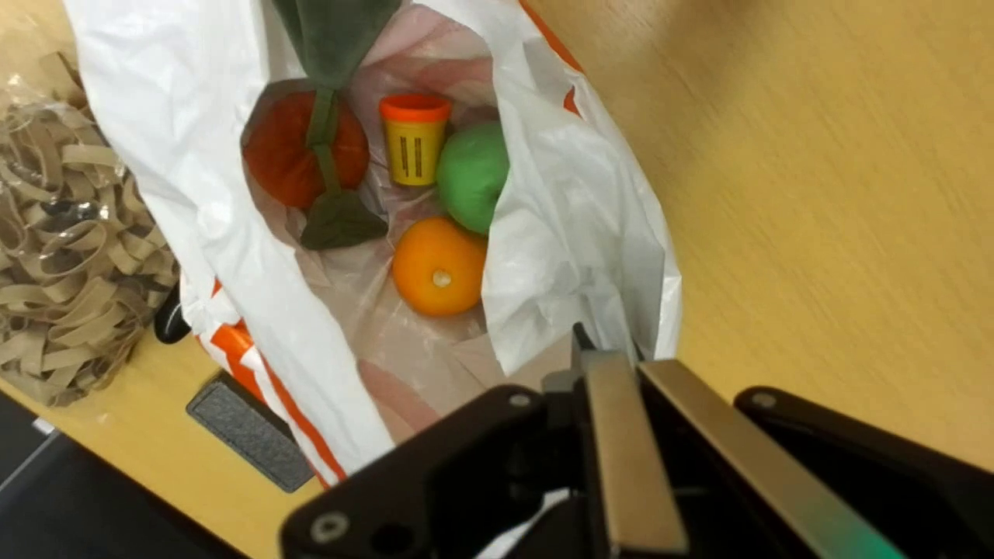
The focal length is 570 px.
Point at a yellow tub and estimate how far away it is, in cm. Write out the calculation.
Location: (415, 151)
Opposite edges: (409, 186), (415, 93)
Size in pixels = √((415 − 409)² + (186 − 93)²) = 93 px
Actual size ≈ 6.3 cm
Distance = focal length × actual size / size in pixels = 570 × 6.3 / 93 = 38.6 cm
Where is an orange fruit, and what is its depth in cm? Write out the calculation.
Location: (439, 268)
Opposite edges: (431, 316), (444, 217)
Size in pixels = √((444 − 431)² + (316 − 217)²) = 100 px
Actual size ≈ 7.3 cm
Distance = focal length × actual size / size in pixels = 570 × 7.3 / 100 = 41.6 cm
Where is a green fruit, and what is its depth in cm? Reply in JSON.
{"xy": [470, 176], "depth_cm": 36.6}
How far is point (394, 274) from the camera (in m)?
0.423
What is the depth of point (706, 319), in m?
0.479
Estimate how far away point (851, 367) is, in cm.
48.9
